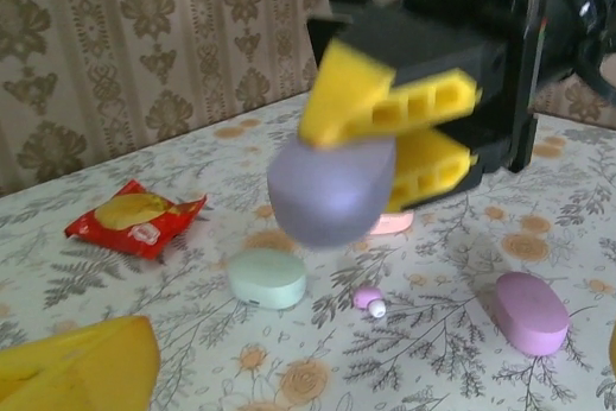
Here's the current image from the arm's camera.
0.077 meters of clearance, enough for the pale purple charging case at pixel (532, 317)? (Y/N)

Y.

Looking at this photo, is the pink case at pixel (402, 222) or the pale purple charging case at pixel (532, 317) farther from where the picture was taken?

pink case

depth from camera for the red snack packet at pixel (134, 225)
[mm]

374

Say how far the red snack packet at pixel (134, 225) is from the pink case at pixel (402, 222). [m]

0.224

